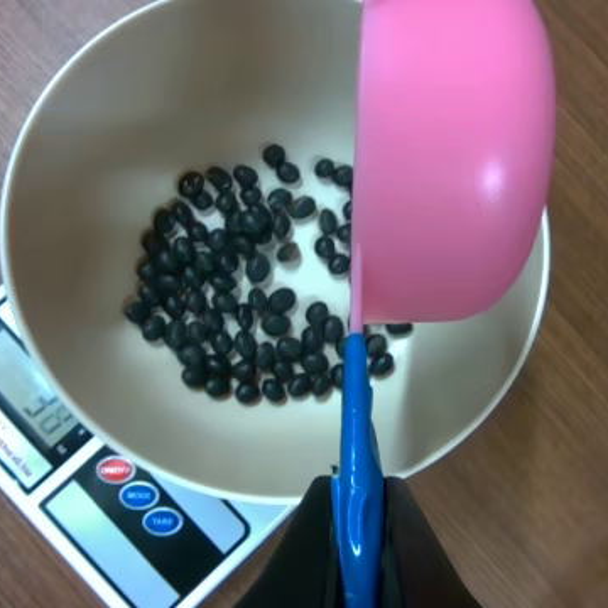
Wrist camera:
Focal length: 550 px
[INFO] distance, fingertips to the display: 195 mm
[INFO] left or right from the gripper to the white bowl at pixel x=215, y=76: left
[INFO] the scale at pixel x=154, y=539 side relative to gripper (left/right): left
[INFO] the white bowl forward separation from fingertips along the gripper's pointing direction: 147 mm
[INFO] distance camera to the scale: 220 mm
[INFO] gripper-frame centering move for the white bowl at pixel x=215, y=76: 55 mm to the left, 63 mm up
